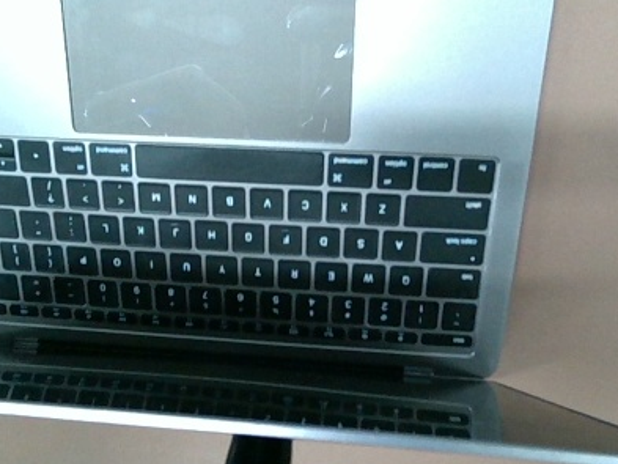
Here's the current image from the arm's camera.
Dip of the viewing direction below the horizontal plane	71 degrees
